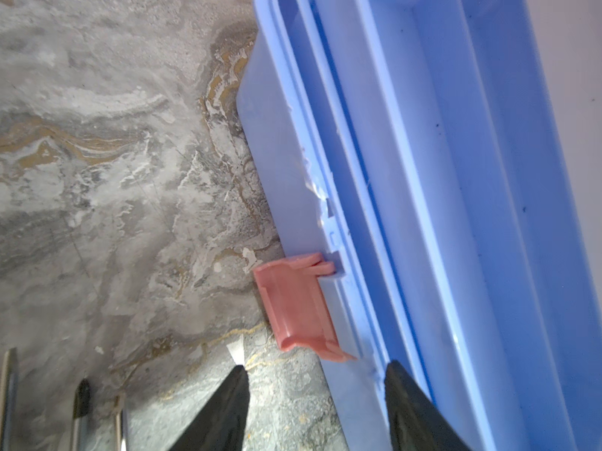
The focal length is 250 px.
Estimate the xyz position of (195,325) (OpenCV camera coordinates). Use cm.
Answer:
(-5.5, 4.9, 13.6)

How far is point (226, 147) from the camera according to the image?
15.8 cm

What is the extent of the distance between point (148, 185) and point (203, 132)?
41 mm

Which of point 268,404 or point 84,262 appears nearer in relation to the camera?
point 84,262

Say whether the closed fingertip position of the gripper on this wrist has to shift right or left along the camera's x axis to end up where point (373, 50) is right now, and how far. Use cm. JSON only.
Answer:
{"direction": "right", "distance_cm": 1.7}

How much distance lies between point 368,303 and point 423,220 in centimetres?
3.4

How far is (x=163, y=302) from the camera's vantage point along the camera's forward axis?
131mm

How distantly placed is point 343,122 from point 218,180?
0.089 m

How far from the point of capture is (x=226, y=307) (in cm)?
14.4

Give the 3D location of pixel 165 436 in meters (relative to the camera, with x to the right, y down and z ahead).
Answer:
(-0.064, 0.094, 0.123)

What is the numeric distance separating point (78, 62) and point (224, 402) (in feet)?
0.514

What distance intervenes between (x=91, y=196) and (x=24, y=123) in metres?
0.036

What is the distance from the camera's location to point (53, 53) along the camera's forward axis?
12.6cm

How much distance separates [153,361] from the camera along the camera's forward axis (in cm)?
12.6

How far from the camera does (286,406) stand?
5.99 inches

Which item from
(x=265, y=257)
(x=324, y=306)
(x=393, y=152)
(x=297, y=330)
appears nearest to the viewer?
(x=393, y=152)

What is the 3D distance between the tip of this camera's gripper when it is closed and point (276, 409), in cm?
7.7

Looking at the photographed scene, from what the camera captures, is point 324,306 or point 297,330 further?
point 297,330

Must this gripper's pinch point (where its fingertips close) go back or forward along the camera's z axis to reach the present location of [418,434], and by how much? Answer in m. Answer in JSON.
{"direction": "back", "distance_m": 0.031}

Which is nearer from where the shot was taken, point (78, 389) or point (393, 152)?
point (393, 152)

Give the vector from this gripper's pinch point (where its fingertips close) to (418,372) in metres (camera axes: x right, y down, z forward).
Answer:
(0.042, 0.002, 0.005)

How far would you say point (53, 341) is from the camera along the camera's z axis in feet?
0.365

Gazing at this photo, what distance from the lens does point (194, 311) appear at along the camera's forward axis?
13.7 centimetres

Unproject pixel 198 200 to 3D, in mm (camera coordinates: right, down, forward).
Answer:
(-57, -13, 146)

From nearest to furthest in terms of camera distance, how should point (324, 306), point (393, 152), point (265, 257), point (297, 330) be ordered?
point (393, 152) → point (324, 306) → point (297, 330) → point (265, 257)

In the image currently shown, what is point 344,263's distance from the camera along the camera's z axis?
94 millimetres
